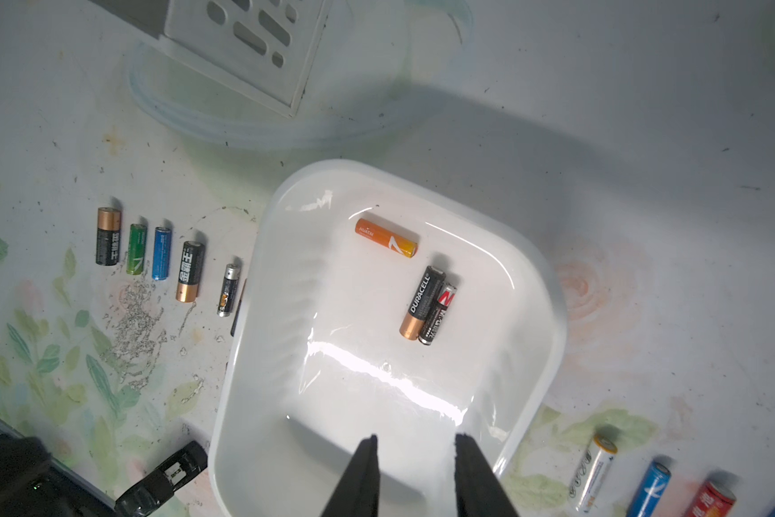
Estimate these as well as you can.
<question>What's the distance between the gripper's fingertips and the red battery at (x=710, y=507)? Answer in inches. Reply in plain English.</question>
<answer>The distance separating the red battery at (x=710, y=507) from the fingertips is 8.6 in.</answer>
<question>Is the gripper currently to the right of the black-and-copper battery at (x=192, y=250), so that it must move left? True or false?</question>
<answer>true</answer>
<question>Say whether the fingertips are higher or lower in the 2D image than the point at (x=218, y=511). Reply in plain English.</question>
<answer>The fingertips are higher in the 2D image.</answer>
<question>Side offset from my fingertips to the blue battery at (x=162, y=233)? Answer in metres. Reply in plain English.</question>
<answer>Seen from the wrist camera, the blue battery at (x=162, y=233) is offset from the fingertips by 0.217 m to the left.</answer>
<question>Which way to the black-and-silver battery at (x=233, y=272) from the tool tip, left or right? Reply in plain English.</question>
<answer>The side of the gripper that the black-and-silver battery at (x=233, y=272) is on is the left.</answer>
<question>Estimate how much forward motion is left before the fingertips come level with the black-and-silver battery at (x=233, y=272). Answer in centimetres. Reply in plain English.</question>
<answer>The forward distance from the fingertips along the gripper's axis to the black-and-silver battery at (x=233, y=272) is 16.5 cm.</answer>
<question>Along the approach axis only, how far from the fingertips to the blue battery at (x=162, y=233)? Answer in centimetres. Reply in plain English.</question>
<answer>Only counting the approach direction, the blue battery at (x=162, y=233) is forward of the fingertip plane by 18.6 cm.</answer>
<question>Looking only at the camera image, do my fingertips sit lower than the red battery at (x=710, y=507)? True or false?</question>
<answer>False.</answer>
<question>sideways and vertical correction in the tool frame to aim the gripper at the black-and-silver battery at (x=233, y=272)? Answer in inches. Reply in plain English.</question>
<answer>To line the gripper up with the black-and-silver battery at (x=233, y=272) in its own frame, it should move 5.9 in to the left and 0.9 in down.</answer>
